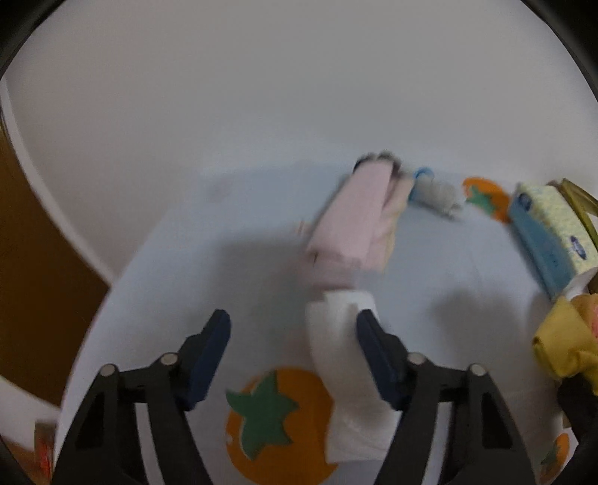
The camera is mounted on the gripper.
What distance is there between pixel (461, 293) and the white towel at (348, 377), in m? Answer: 0.116
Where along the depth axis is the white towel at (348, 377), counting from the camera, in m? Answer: 0.106
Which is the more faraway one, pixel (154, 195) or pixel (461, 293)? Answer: pixel (154, 195)
